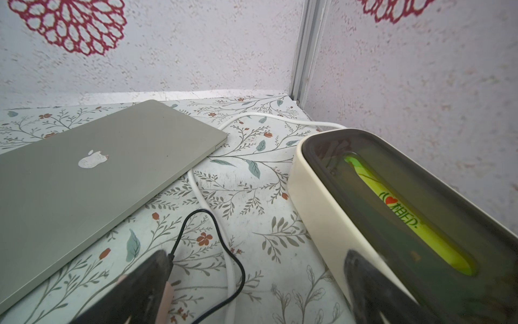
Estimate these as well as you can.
Input: How far ahead of the fingertips, along the approach axis, is the box at (322, 201) (inches)? Leave out the unit.
Output: 2.5
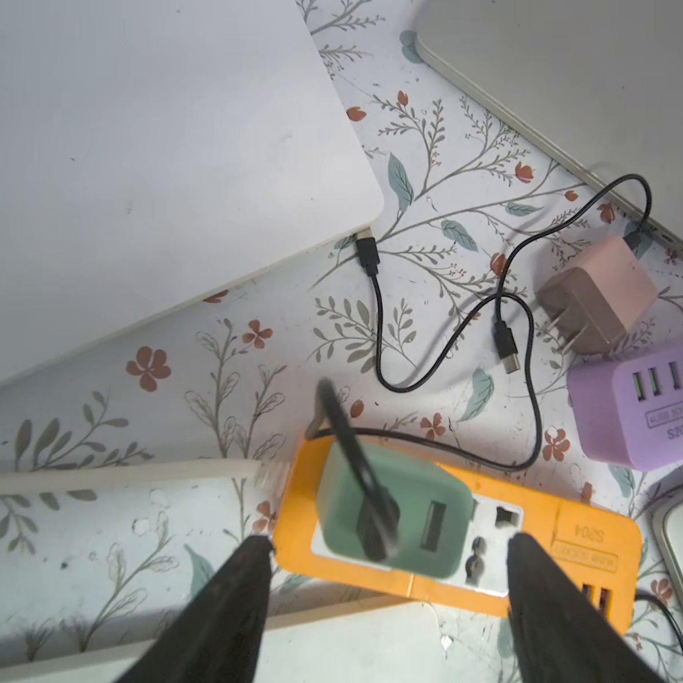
Input: How far ahead of the fingertips, along the approach axis, is the orange power strip at (576, 531) (inches)? Leave out the unit.
Output: 1.9
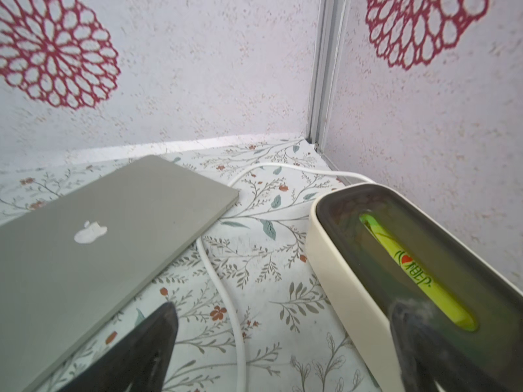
Input: How far ahead of the fingertips, along the approach axis, is the cream box at (347, 271) (inches)? Leave out the unit.
Output: 2.8
